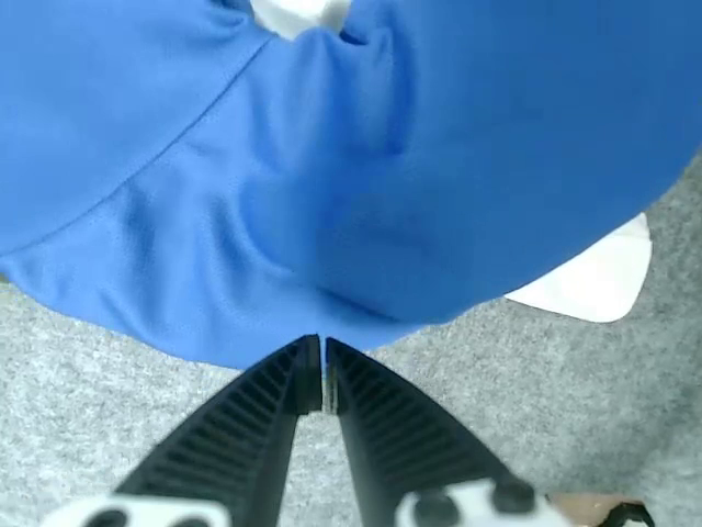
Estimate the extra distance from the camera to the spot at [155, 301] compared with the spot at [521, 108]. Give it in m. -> 0.047 m.
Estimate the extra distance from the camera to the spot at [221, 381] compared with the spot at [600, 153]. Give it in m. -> 0.106 m.
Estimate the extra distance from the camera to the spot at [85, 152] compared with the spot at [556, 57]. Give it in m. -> 0.029 m.
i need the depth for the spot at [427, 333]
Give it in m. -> 0.215 m.
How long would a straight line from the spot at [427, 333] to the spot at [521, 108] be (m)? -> 0.125 m.
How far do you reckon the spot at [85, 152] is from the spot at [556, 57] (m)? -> 0.120 m.
